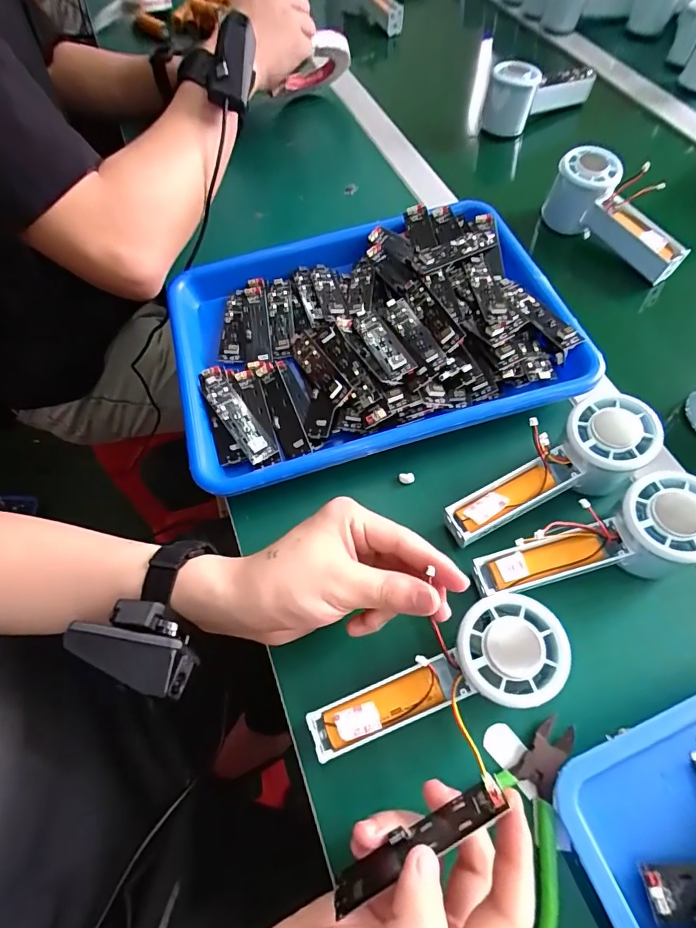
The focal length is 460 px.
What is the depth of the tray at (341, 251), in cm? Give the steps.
Edges: (190, 467), (598, 349)
True span ≈ 37.6 cm
Span in pixels = sqrt((598 - 190)^2 + (467 - 349)^2) = 425 px
Depth = focal length * true span / span in pixels = 460 * 37.6 / 425 = 40.7 cm
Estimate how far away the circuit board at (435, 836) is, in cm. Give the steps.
Edges: (334, 896), (501, 790)
True span ≈ 9.2 cm
Span in pixels = sqrt((501 - 334)^2 + (896 - 790)^2) = 198 px
Depth = focal length * true span / span in pixels = 460 * 9.2 / 198 = 21.4 cm
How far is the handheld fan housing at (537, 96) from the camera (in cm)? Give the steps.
Edges: (484, 99), (587, 99)
True span ≈ 13.3 cm
Span in pixels = 587 - 484 = 103 px
Depth = focal length * true span / span in pixels = 460 * 13.3 / 103 = 59.4 cm
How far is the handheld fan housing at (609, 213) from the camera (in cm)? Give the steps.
Edges: (554, 179), (689, 253)
True span ≈ 15.2 cm
Span in pixels = sqrt((689 - 554)^2 + (253 - 179)^2) = 154 px
Depth = focal length * true span / span in pixels = 460 * 15.2 / 154 = 45.4 cm
